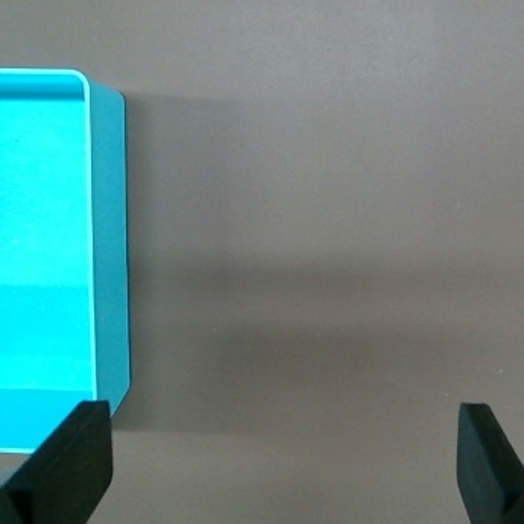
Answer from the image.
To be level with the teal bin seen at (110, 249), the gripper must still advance thirty-five centimetres.
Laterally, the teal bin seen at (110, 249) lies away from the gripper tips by eighteen centimetres left.
